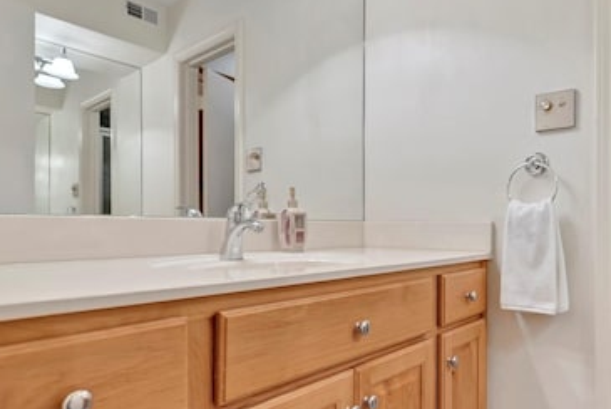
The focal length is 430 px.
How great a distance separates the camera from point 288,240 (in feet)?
4.65

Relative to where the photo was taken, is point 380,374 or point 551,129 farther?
point 551,129

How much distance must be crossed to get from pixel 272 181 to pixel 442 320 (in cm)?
75

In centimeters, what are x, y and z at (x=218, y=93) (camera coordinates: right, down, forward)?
(-25, -34, 143)

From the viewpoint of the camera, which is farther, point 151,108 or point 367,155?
point 367,155

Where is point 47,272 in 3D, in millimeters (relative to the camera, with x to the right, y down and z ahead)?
(-435, 122, 830)

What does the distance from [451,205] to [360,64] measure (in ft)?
2.31

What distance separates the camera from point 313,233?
153 cm

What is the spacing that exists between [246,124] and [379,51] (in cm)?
61

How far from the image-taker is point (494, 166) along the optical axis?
4.25 feet

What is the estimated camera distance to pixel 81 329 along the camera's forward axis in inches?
21.4

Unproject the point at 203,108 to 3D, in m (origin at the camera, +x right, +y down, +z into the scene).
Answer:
(-0.29, -0.29, 1.40)

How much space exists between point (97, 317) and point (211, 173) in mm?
860

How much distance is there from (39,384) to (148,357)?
0.11 metres

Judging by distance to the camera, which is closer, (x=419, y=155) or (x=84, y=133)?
(x=84, y=133)

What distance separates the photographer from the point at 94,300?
54 cm

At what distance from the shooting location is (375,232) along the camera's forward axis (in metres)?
1.62

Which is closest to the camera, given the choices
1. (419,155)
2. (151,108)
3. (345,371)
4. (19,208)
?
(345,371)

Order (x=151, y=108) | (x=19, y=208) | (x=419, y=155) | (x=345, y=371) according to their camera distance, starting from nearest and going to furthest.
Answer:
(x=345, y=371)
(x=19, y=208)
(x=151, y=108)
(x=419, y=155)

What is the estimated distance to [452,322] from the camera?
1.12m

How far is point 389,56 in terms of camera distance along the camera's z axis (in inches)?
64.6

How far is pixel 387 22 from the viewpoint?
166 cm

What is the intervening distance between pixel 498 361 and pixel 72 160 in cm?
129
